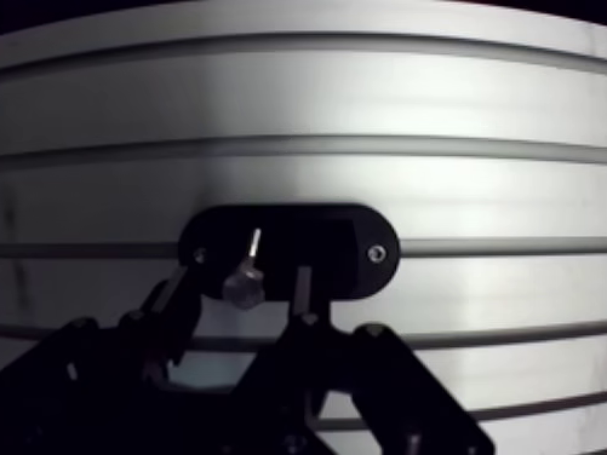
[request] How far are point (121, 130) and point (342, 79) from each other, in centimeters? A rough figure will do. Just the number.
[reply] 11
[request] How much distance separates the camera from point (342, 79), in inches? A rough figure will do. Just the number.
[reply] 8
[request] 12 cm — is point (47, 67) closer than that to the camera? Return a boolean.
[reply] false
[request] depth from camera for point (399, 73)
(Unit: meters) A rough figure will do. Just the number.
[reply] 0.21
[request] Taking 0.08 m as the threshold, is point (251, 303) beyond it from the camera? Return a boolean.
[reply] true
